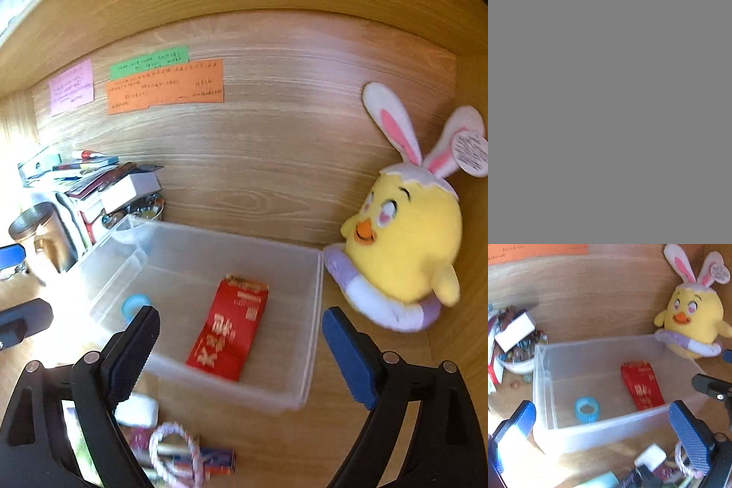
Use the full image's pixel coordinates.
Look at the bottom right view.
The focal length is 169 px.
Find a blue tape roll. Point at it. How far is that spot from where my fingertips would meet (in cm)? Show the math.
Where the fingertips would meet: at (602, 399), depth: about 13.1 cm
Blue tape roll: at (587, 407), depth: about 25.8 cm
Forward = object depth - fingertip depth = 25.8 - 13.1 = 12.7 cm
Right of the fingertips: about -2.5 cm
Down from the fingertips: about 4.8 cm
Distance = sqrt(forward^2 + right^2 + down^2) = sqrt(12.7^2 + (-2.5)^2 + 4.8^2) = 13.8 cm
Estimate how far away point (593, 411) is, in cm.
25.2
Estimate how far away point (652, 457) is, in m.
0.172
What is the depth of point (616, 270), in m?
0.331
